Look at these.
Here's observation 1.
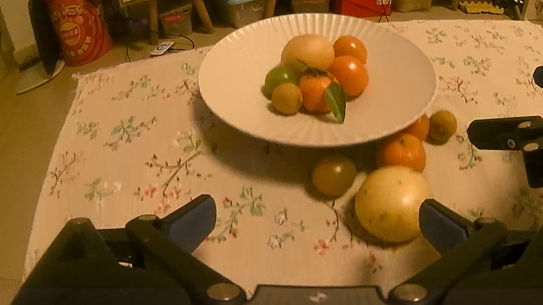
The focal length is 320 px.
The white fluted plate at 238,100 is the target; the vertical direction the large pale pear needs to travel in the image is up.
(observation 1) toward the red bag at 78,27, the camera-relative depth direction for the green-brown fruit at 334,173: farther
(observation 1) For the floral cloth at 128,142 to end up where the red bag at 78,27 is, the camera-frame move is 29.3 in left, 15.6 in up and 26.2 in forward.
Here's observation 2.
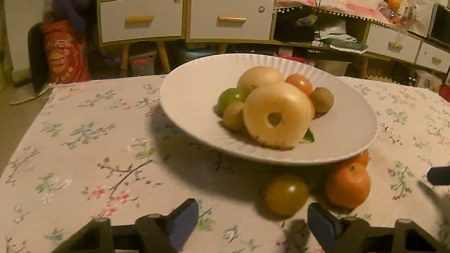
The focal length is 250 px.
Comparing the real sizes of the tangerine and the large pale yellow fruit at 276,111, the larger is the large pale yellow fruit.
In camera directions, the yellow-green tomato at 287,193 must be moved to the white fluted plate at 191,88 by 3.4 in left, 3.6 in up and 3.2 in forward.
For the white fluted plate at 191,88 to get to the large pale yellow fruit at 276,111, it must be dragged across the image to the right.
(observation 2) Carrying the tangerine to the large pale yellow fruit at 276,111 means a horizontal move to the left in the frame.
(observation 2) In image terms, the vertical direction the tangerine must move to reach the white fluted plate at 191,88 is up.
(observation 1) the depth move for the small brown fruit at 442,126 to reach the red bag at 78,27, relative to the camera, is farther
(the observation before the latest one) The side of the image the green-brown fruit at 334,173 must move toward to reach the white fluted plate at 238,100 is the left.
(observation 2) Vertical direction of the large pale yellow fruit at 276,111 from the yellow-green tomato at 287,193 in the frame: up
